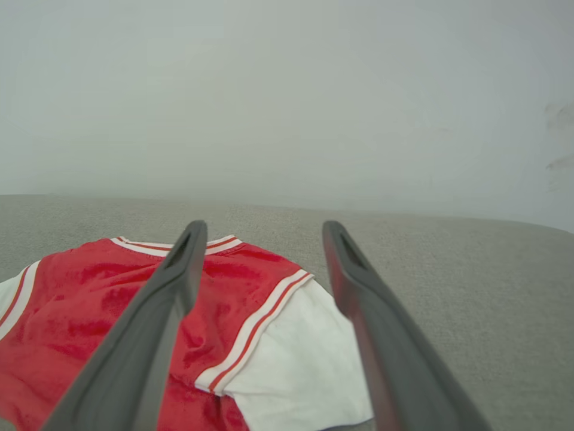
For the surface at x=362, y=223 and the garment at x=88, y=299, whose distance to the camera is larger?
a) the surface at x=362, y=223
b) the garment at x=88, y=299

a

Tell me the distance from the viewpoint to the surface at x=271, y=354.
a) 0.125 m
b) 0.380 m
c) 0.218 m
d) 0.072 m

c

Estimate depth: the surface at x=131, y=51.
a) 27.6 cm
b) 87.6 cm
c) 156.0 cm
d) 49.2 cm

d

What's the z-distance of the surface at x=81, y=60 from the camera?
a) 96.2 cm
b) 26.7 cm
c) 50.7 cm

c

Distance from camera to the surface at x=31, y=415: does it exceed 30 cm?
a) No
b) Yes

a

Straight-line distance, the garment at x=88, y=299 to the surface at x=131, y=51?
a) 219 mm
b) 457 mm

b

